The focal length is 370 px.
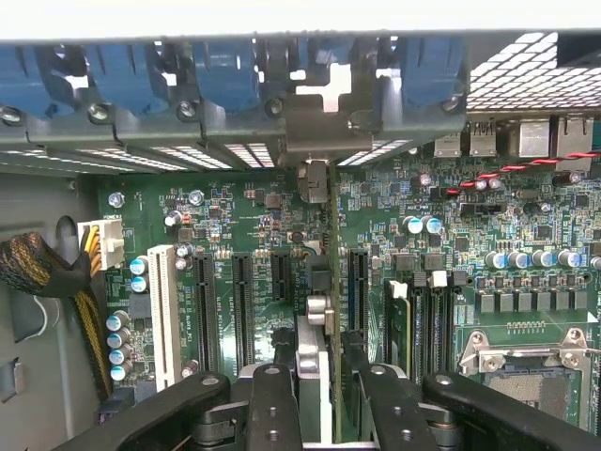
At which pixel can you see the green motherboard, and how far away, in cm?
(235, 207), 19.6 cm

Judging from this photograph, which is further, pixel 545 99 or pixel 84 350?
pixel 84 350

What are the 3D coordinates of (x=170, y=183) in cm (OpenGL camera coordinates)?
(-6.8, 2.4, -19.4)

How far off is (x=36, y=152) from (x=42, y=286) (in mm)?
54

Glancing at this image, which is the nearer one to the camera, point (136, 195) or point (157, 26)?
point (157, 26)

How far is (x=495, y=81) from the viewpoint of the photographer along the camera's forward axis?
119mm

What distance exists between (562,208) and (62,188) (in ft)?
0.852

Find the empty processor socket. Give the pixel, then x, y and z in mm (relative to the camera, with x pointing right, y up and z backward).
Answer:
[526, 366], at (128, -77, -206)

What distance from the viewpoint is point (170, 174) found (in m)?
0.194

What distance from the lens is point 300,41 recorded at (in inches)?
3.05

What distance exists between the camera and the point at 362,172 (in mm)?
197

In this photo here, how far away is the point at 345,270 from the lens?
19.9cm

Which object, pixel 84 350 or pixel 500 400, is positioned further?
pixel 84 350

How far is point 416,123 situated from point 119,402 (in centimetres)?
19.6

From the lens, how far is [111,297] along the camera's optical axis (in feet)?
0.652

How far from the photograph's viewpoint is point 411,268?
0.197 meters

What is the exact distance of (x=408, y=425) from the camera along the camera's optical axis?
0.079 meters

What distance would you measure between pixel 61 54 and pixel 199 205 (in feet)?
0.397

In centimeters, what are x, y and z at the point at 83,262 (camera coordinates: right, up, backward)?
(-9.1, -1.4, -15.4)
